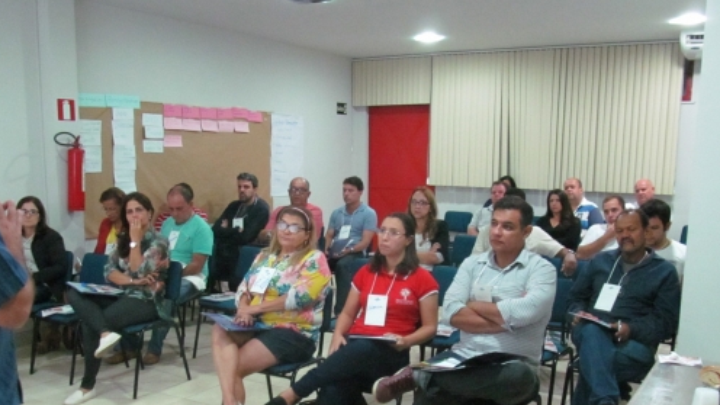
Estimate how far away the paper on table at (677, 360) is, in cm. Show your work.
Edges: (658, 356), (702, 361)
Real span ≈ 15.3 cm
Apparent span = √((702 - 658)² + (361 - 356)²) = 44 px
Focal length ≈ 680 px
Depth = focal length · real span / apparent span = 680 · 15.3 / 44 = 236.5 cm
